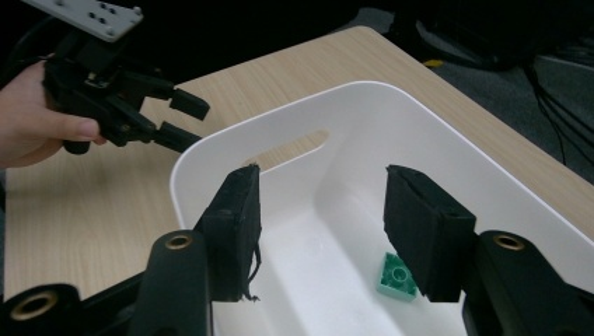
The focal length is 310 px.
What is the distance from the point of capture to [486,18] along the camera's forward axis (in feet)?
4.411

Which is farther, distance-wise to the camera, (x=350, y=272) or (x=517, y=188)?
(x=350, y=272)

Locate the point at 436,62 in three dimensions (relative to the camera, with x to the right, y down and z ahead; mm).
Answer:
(701, -526, 1517)

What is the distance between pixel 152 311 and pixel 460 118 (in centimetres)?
45.8

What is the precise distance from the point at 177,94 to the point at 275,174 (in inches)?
5.84

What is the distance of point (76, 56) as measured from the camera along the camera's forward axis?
0.243m

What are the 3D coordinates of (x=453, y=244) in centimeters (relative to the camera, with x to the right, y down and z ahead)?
(3.6, 1.8, 7.0)

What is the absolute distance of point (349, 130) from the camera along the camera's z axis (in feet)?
0.885

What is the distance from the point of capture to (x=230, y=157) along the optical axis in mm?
222

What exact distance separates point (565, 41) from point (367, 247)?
6.340 feet

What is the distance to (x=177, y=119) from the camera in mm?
423

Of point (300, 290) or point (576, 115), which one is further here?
point (576, 115)

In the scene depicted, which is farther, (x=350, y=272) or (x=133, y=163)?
(x=133, y=163)

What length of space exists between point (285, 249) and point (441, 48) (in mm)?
1639

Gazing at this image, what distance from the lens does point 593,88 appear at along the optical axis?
55.25 inches

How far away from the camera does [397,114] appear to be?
0.785 ft

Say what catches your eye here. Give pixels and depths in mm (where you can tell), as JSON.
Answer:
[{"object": "brick", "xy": [397, 276], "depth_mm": 270}, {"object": "bin", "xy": [433, 111]}]

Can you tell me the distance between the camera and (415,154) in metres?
0.242
